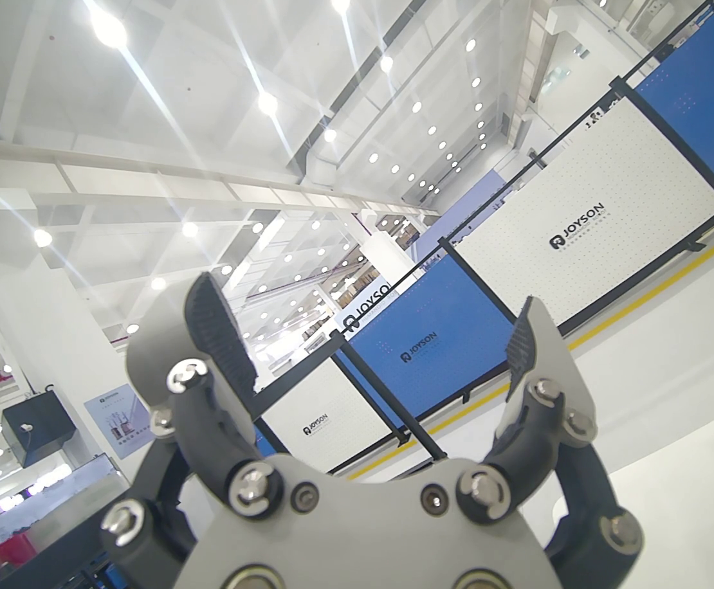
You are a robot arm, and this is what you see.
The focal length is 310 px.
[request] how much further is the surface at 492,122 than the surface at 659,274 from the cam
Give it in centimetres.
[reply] About 1115 centimetres.
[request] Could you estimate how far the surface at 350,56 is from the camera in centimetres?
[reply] About 801 centimetres.
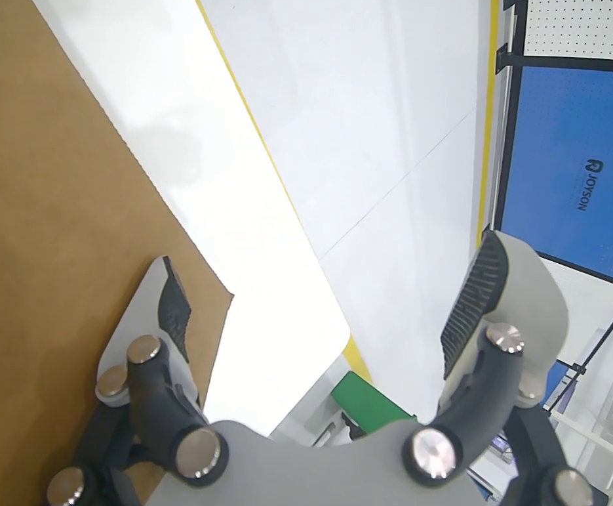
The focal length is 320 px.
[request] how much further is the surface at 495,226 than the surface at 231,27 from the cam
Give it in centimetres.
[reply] About 183 centimetres.
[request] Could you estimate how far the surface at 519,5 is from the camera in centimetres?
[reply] About 147 centimetres.
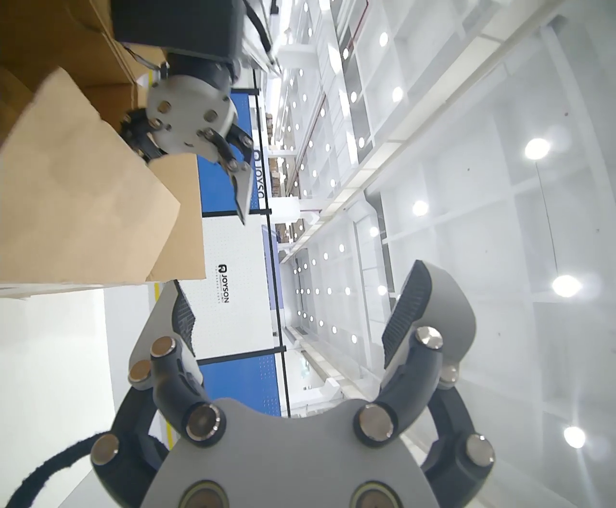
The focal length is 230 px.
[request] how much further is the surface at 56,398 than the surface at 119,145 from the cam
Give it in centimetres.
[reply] About 14 centimetres.
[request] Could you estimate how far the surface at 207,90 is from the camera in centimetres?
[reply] About 19 centimetres.
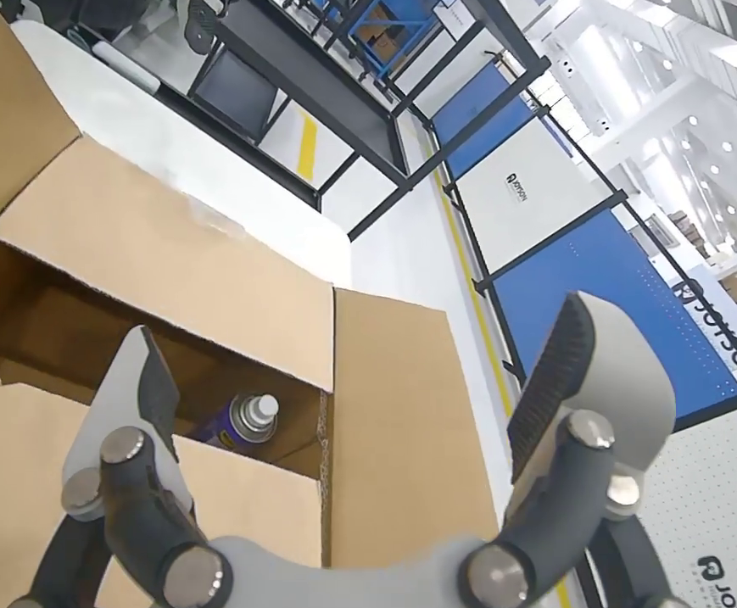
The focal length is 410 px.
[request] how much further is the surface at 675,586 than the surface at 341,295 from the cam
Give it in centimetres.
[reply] About 130 centimetres.
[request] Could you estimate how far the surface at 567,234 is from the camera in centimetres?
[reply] About 280 centimetres.
